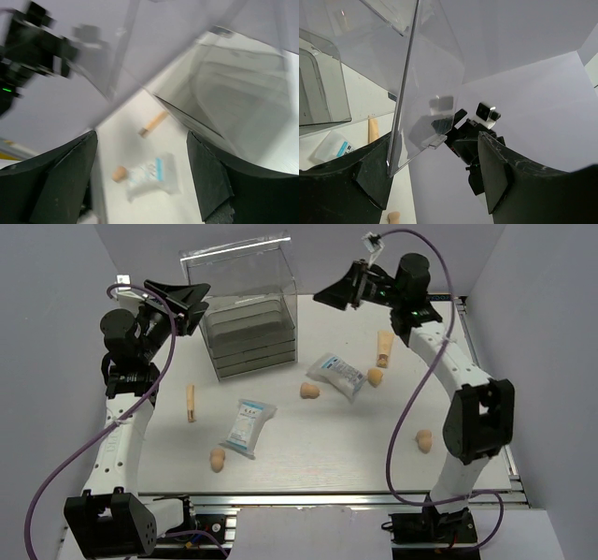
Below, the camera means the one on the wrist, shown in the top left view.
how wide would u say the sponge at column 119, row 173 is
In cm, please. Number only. 4.0
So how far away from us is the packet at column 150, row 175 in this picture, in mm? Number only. 491
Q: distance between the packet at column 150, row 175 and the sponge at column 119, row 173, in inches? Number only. 5.5
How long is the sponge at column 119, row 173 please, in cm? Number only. 5.6
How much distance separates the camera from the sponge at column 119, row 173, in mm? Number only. 584
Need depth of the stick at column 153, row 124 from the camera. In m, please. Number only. 0.644
